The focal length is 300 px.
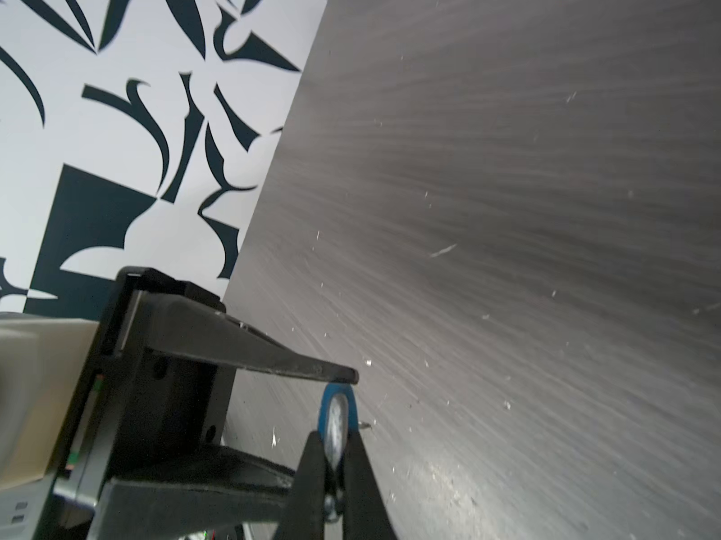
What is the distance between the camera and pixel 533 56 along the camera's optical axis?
0.245m

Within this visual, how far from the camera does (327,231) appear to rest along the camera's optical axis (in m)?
0.386

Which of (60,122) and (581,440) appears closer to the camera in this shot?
(581,440)

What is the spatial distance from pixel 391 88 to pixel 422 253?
205 mm

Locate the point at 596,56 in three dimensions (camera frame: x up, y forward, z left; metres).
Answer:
(0.131, 0.214, -0.152)

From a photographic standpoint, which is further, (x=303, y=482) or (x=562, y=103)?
(x=562, y=103)

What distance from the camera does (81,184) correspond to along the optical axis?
1.512 ft

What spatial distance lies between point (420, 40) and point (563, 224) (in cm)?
26.0

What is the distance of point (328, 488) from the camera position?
0.255 ft

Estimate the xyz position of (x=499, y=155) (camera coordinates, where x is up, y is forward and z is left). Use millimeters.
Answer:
(83, 245, -105)

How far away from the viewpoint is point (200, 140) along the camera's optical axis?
1.793 feet

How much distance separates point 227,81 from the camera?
1.779 ft

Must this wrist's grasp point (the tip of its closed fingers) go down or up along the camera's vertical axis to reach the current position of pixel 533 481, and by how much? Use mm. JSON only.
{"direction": "down", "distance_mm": 63}

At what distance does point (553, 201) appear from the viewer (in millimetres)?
211

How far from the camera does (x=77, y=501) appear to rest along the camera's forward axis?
0.306 ft

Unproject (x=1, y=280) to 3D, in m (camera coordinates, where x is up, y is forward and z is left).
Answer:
(-0.015, 0.434, 0.578)

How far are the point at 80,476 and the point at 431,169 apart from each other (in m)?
0.295

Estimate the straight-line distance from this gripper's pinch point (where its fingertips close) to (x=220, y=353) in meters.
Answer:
0.051

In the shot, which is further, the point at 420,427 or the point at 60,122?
the point at 60,122

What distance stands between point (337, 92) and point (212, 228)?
1.180 feet

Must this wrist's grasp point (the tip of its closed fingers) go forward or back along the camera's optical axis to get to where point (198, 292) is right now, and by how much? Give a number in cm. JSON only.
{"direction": "forward", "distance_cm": 4.9}

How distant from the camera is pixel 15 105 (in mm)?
390

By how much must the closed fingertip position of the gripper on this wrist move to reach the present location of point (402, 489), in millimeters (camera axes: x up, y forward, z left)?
(-107, 142, -41)

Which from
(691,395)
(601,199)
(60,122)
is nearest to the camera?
(691,395)

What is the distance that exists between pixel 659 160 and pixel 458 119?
144mm

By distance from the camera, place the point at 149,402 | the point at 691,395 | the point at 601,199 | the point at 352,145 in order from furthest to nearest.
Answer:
the point at 352,145 → the point at 601,199 → the point at 691,395 → the point at 149,402
